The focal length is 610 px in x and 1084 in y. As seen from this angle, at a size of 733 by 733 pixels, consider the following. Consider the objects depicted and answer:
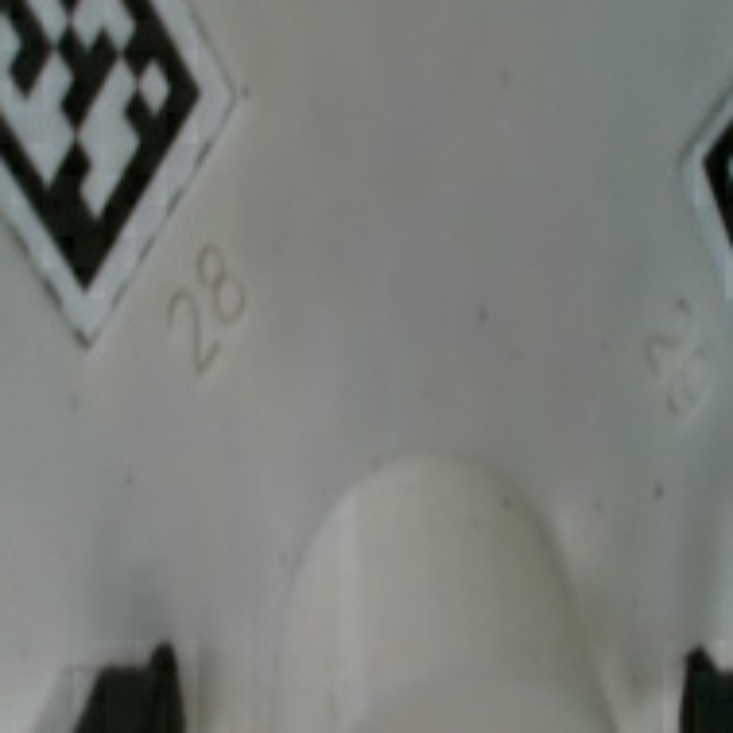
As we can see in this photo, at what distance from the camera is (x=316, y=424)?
0.080 meters

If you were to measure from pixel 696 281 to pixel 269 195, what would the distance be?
55 mm

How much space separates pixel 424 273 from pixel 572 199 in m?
0.019

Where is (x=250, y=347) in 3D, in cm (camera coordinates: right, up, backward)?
(-1.5, 0.1, -7.8)

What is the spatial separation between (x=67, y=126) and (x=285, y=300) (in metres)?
0.027

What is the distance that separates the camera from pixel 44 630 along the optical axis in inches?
3.34

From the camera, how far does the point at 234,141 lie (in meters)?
0.074

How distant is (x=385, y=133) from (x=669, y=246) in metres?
0.037

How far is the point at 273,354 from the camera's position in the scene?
0.079 meters

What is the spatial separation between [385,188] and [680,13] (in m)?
0.037

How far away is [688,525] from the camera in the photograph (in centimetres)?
8.4

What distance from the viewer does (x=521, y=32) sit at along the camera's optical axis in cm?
7.2

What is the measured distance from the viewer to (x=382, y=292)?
0.077m

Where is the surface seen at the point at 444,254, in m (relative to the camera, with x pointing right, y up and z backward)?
(0.010, 0.008, -0.077)

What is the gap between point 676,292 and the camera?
0.078m

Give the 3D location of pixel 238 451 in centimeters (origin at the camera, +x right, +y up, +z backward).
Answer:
(-1.7, -0.6, -8.1)

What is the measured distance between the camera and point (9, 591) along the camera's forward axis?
0.275 feet
